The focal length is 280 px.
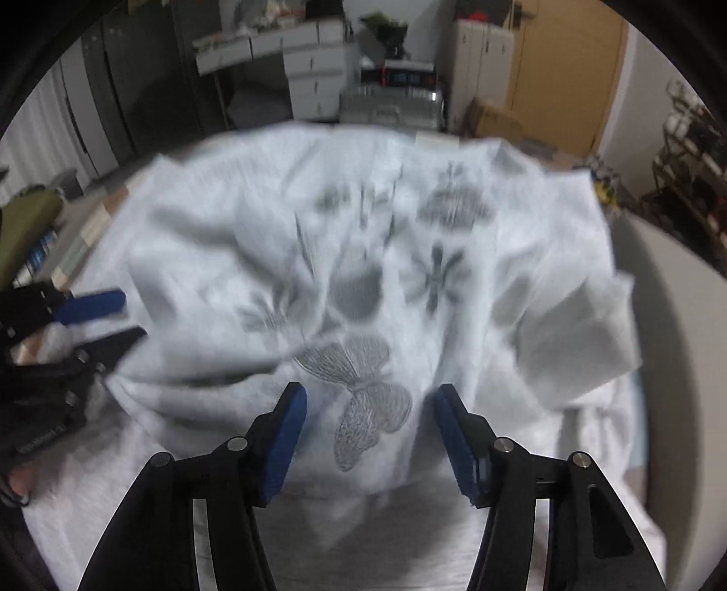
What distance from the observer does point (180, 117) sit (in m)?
1.084

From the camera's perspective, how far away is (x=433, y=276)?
0.154 metres

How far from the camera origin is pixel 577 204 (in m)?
0.205

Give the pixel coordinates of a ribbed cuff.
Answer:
[581, 336]

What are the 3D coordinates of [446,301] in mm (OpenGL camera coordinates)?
(41, 8, -146)

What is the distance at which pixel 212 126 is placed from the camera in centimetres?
122.1

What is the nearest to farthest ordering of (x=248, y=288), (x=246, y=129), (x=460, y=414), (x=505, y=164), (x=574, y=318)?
(x=460, y=414) → (x=574, y=318) → (x=248, y=288) → (x=505, y=164) → (x=246, y=129)

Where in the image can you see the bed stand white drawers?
(313, 77)

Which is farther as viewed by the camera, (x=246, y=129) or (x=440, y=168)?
(x=246, y=129)

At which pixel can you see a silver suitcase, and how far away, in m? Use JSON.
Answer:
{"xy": [390, 104], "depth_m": 0.934}

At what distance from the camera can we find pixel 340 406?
0.122 meters

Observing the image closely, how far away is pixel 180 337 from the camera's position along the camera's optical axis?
0.435 feet

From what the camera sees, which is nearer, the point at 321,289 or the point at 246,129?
the point at 321,289

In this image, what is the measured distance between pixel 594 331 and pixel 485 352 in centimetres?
5.9

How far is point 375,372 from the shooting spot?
12.8 centimetres

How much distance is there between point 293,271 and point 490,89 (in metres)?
1.397

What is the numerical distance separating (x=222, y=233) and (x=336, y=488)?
0.585ft

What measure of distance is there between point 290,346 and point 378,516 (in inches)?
3.81

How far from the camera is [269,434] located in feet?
0.260

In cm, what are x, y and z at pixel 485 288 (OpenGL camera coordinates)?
(6.3, 1.5, -14.4)
